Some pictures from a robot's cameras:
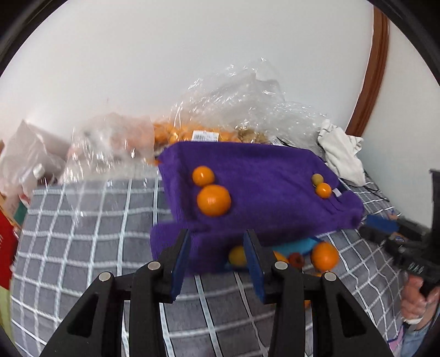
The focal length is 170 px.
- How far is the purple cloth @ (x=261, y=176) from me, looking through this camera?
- Its depth is about 31 cm.
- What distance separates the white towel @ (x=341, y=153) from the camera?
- Depth: 36 cm.
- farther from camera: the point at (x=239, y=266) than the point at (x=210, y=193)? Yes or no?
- no
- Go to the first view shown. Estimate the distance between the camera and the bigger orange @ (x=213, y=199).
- The depth is 20 cm.
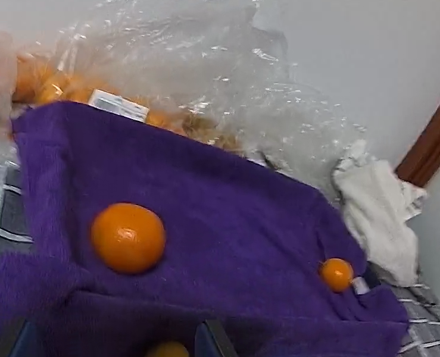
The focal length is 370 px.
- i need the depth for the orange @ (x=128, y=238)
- Estimated at 19 cm.
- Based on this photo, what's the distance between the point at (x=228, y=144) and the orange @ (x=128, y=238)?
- It's about 25 cm.
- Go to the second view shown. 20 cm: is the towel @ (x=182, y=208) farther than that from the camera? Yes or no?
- yes
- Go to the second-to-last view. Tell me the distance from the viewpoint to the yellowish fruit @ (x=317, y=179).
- Approximately 30 cm.
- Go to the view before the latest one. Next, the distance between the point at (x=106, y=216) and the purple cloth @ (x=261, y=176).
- Straight line: 27 cm.
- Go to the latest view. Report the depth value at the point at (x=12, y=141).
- I'd say 23 cm.
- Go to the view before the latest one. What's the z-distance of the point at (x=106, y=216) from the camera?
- Close to 19 cm.
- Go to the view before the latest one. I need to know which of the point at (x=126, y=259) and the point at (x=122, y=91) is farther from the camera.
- The point at (x=122, y=91) is deeper.
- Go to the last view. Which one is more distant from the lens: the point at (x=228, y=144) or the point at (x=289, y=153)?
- I'd go with the point at (x=289, y=153).
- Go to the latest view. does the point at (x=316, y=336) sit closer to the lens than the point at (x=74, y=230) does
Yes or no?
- no
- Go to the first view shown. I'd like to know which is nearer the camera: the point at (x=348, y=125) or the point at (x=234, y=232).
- Pretty sure it's the point at (x=234, y=232).
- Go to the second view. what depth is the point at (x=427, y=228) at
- I'd say 70 cm.
